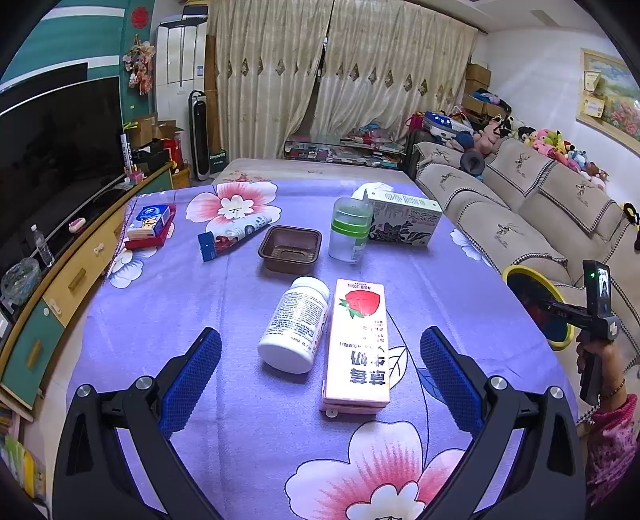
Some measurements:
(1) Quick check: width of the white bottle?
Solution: around 4 centimeters
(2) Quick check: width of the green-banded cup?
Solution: around 5 centimeters
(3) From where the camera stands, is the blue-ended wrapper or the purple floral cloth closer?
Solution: the purple floral cloth
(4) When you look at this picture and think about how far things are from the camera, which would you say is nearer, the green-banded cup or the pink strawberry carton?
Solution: the pink strawberry carton
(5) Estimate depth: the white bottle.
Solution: around 19 centimeters
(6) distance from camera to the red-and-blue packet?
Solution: around 30 centimeters
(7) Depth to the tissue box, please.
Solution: around 34 centimeters
